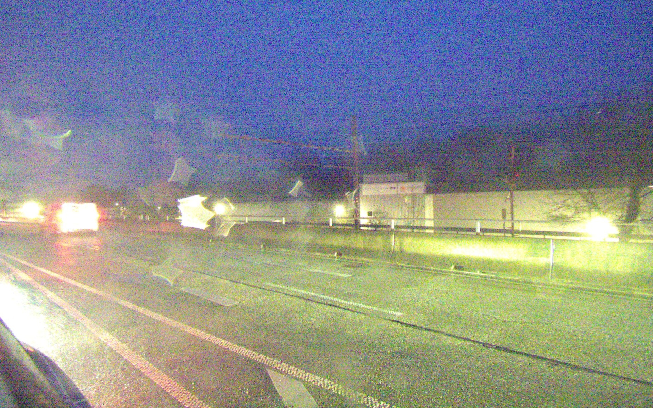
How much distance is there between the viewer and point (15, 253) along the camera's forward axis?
12.3 metres

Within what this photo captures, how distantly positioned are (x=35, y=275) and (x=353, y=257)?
769 cm

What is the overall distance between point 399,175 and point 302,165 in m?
52.7

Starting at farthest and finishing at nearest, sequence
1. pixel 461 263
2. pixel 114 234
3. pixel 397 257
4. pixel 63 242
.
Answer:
pixel 114 234
pixel 63 242
pixel 397 257
pixel 461 263

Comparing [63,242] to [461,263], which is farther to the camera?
[63,242]

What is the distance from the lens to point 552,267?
6.55m

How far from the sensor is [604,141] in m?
23.3

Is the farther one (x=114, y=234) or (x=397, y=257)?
(x=114, y=234)

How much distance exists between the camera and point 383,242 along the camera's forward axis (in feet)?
29.9

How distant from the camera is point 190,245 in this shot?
14.2 meters

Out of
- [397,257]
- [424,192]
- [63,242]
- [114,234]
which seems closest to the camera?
[397,257]

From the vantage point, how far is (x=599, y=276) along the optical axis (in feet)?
19.9

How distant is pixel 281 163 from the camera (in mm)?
23310

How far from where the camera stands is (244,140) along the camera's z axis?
2107 centimetres

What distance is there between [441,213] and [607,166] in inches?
831

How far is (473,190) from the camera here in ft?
139

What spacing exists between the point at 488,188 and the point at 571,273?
129 feet

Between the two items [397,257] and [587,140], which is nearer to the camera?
[397,257]

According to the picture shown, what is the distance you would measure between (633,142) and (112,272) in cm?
2948

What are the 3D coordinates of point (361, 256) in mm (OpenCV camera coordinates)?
(1095, 1444, 9386)

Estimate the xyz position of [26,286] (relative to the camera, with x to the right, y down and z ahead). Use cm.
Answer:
(-589, 162, 678)

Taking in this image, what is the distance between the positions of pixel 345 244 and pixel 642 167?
24529 mm

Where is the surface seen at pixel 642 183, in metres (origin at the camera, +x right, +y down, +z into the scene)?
(21.44, -1.25, 22.65)
